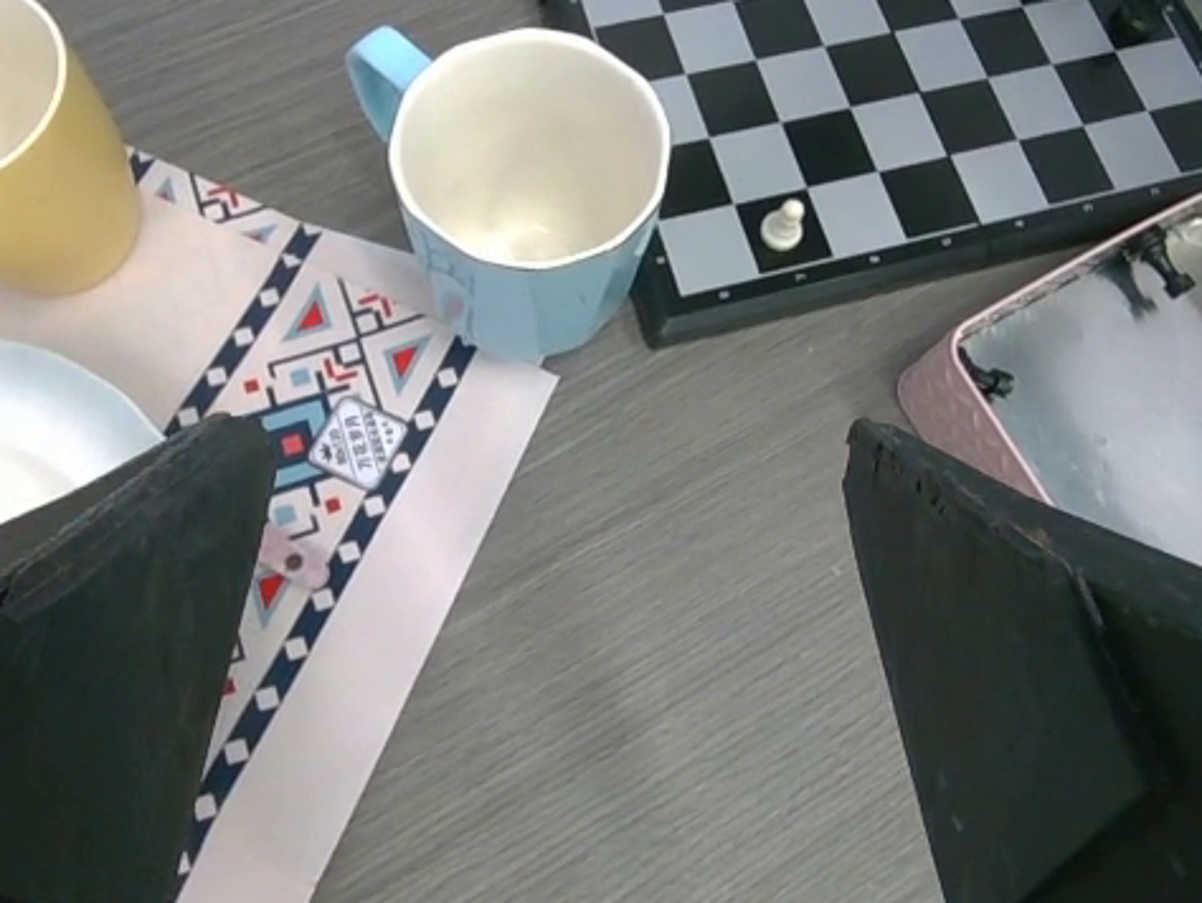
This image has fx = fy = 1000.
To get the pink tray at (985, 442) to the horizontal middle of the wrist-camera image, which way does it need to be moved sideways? left
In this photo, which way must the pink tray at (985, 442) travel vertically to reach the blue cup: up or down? up
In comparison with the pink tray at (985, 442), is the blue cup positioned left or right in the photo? left
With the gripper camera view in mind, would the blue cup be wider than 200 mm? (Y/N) N
